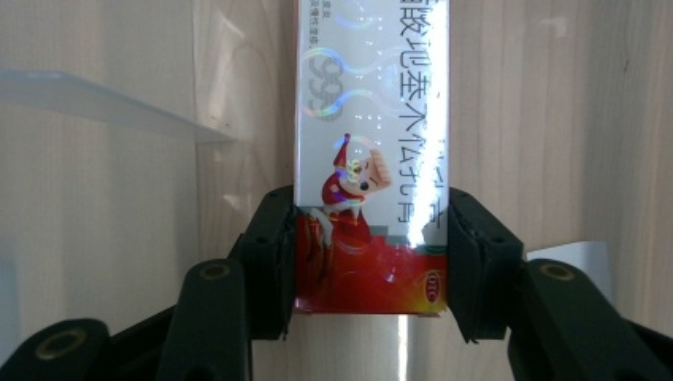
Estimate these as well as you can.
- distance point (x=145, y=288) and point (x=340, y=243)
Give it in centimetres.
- 10 centimetres
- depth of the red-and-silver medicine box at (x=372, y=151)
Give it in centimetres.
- 9 centimetres
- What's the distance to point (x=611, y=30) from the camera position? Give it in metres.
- 0.14 metres
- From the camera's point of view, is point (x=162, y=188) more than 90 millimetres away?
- yep
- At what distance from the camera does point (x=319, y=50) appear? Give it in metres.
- 0.09 metres
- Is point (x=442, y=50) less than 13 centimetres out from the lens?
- yep
